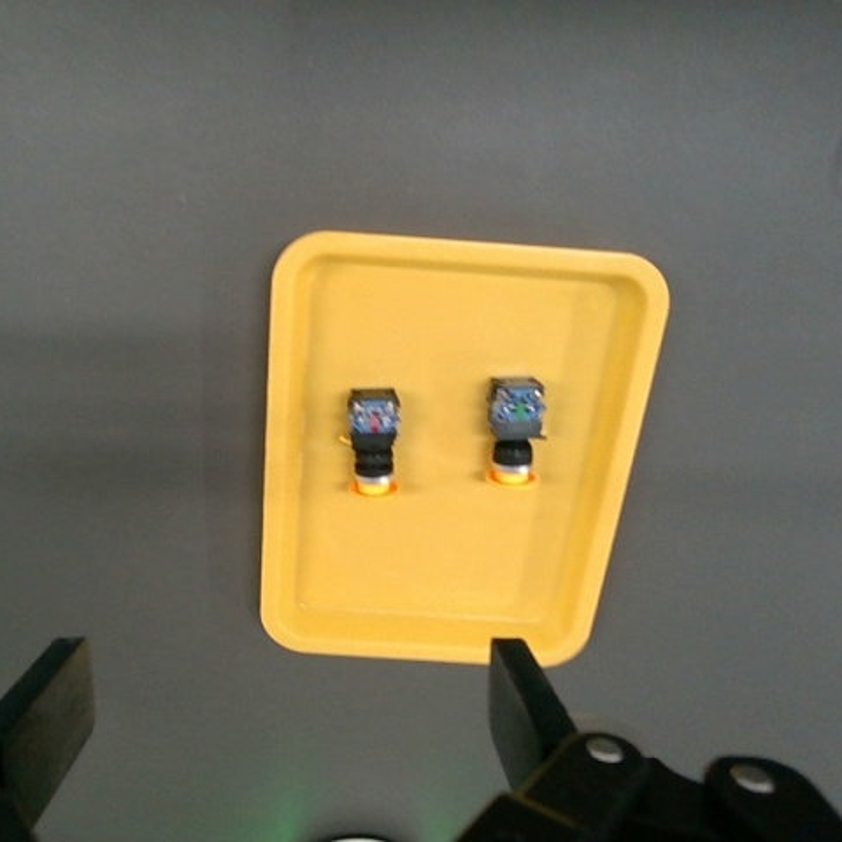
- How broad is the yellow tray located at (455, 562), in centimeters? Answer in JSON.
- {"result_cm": 26.4}
